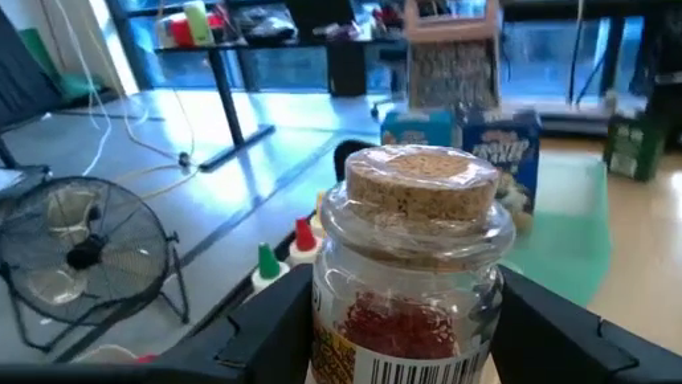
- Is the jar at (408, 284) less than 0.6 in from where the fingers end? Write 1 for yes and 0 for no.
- 0
